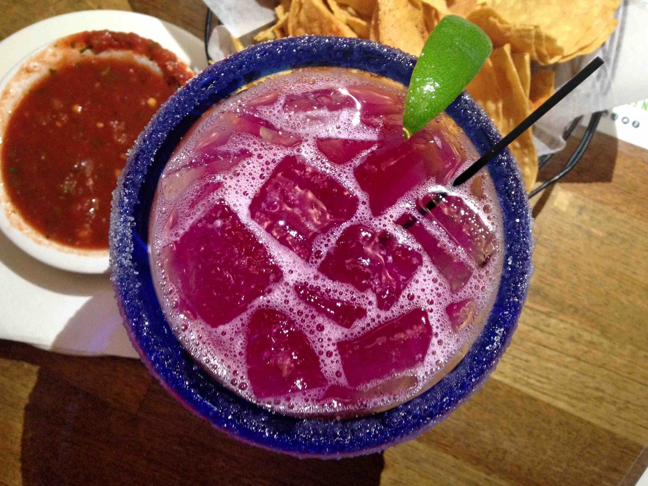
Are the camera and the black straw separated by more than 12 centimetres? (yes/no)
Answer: yes
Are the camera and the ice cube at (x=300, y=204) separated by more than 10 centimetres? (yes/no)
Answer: yes
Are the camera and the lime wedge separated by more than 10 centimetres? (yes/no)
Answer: yes
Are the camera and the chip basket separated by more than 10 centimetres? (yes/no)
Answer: yes
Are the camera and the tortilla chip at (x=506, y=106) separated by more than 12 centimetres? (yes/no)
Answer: yes
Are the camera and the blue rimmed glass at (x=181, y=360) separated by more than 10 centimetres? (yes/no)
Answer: yes
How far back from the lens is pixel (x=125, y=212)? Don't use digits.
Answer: twenty centimetres
